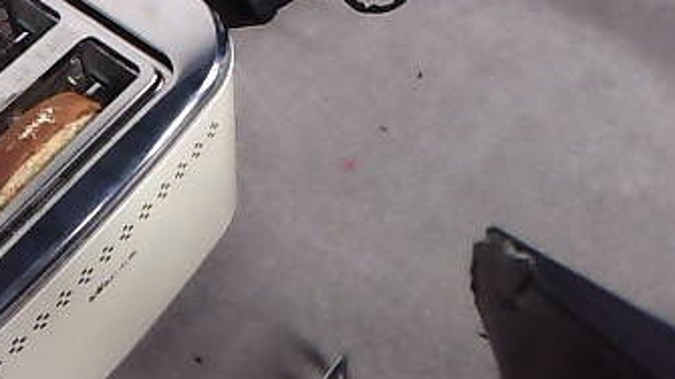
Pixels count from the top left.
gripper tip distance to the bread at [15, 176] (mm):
279
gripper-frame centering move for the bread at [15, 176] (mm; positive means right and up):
(-93, -107)
